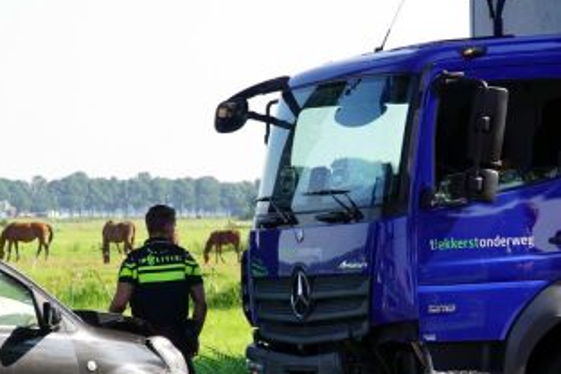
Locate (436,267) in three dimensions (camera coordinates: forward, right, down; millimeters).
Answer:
(13033, 926, 476)

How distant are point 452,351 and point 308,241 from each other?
1.15 meters

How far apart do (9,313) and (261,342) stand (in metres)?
2.65

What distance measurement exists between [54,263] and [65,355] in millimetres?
51489

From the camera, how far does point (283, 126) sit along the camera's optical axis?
46.7 ft

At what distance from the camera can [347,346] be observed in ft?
43.9

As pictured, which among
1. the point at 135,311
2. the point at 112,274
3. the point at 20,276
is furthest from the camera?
the point at 112,274

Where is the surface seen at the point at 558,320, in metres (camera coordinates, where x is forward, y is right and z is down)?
(13.15, 1.67, 0.81)

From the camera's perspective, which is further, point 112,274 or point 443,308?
point 112,274

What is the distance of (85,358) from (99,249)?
199ft

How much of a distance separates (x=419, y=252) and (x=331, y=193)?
0.81 meters

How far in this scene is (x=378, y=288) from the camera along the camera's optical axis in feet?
42.9

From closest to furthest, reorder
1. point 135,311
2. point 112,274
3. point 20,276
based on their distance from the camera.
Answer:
point 20,276 < point 135,311 < point 112,274

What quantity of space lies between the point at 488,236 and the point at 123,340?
229 cm

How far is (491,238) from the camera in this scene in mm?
13097

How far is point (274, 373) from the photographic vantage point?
13.9 meters

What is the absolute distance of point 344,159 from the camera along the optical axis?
44.5 feet

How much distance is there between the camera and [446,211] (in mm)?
13040

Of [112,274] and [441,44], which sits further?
[112,274]

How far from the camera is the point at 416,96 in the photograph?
13.2m

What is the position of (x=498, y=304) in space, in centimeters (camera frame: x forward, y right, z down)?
(1315, 131, 71)

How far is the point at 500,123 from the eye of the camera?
12784mm

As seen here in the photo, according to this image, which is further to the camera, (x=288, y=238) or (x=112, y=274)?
(x=112, y=274)
